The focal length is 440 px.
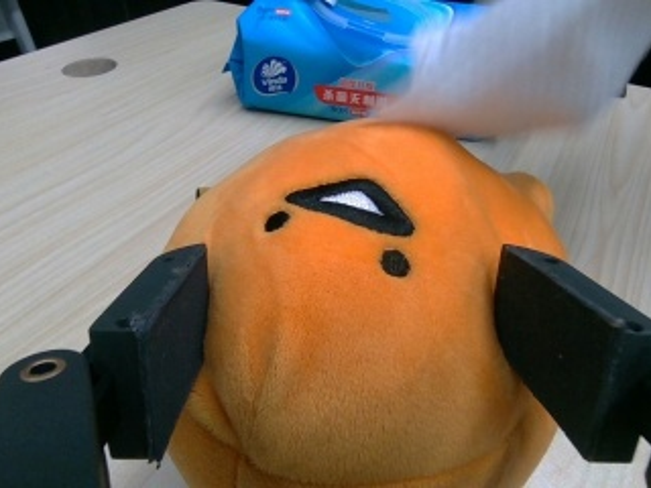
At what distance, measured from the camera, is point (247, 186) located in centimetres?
10.6

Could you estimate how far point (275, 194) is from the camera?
10.0 centimetres

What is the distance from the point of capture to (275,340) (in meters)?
0.081

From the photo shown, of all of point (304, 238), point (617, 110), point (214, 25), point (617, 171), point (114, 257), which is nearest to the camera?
point (304, 238)

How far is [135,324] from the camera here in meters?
0.063

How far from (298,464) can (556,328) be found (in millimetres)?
51

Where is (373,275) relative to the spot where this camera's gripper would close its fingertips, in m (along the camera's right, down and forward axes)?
(0.003, -0.001, -0.026)

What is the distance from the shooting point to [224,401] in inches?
3.25

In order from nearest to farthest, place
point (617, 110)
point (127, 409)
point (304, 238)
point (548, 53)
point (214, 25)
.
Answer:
point (127, 409) < point (304, 238) < point (548, 53) < point (617, 110) < point (214, 25)

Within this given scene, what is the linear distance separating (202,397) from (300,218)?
41 millimetres

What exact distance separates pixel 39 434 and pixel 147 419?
0.056 ft

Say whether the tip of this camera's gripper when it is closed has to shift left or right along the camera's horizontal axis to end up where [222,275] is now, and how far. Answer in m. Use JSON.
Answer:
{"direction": "left", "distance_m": 0.028}

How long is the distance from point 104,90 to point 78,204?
0.166 meters

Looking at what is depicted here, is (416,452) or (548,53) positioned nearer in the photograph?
(416,452)

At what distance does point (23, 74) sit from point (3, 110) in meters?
0.078

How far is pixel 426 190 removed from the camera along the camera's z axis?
0.101 metres

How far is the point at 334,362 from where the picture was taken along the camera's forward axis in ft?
0.263

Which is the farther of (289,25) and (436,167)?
(289,25)

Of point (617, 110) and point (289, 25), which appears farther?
point (617, 110)

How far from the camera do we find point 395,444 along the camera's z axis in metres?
0.077

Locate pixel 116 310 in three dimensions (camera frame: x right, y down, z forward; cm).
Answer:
(-3.2, 1.0, 6.7)

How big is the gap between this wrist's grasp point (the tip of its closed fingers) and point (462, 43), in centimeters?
6.7

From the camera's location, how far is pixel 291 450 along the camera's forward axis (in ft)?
0.251

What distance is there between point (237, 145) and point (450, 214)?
0.789 ft

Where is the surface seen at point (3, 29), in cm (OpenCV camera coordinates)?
(-120.3, -80.1, 160.3)

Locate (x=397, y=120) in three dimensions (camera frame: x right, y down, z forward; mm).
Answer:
(21, -36, 130)

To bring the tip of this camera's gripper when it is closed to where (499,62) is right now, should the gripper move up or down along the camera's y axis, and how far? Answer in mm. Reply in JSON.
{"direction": "up", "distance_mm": 56}
